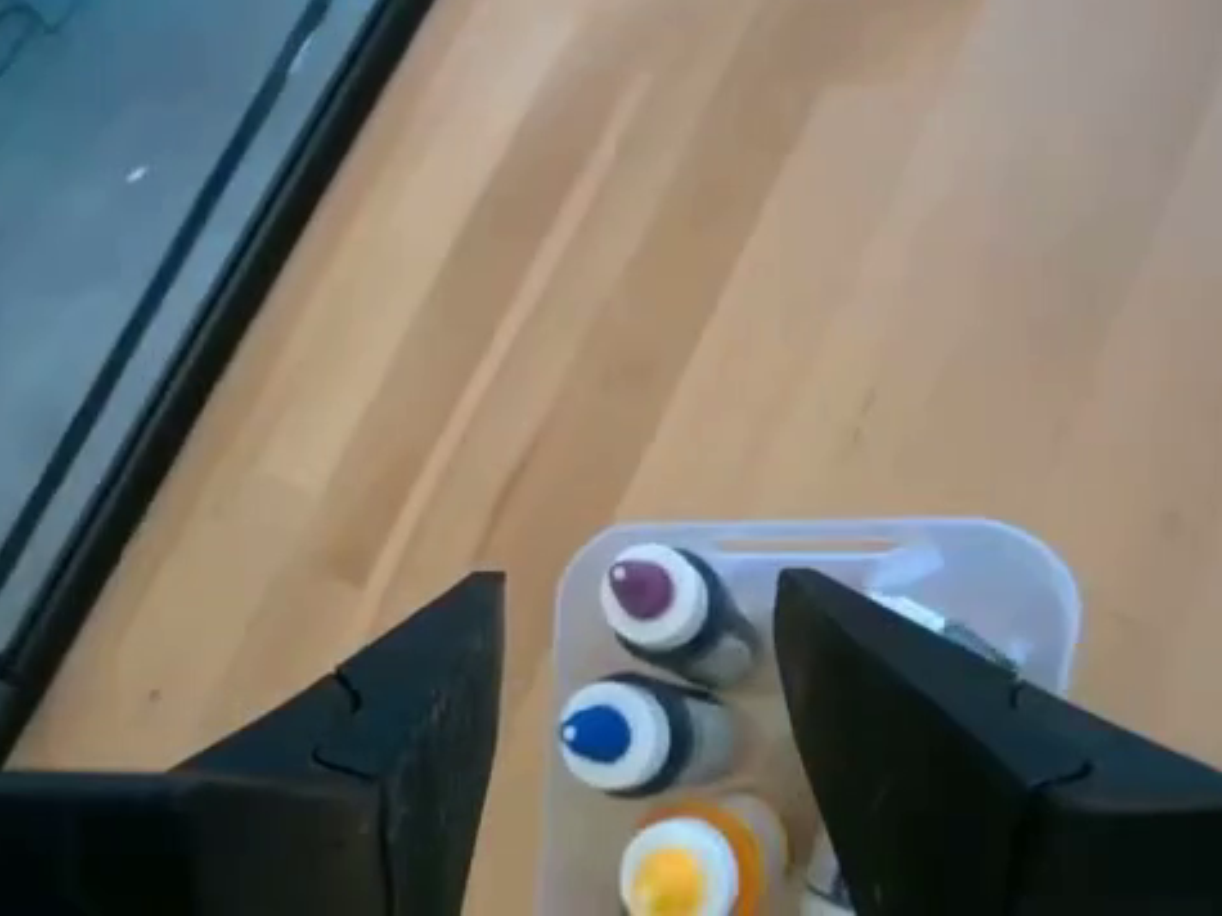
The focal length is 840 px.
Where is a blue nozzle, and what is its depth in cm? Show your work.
Pixel: (598, 726)
Opposite edges: (562, 733), (629, 733)
Size in the image = 629 − 562 = 67 px
True size ≈ 1.8 cm
Distance = focal length × true size / size in the image = 840 × 1.8 / 67 = 22.6 cm
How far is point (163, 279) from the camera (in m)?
1.860
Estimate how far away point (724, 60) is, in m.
0.393
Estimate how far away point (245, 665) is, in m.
0.388
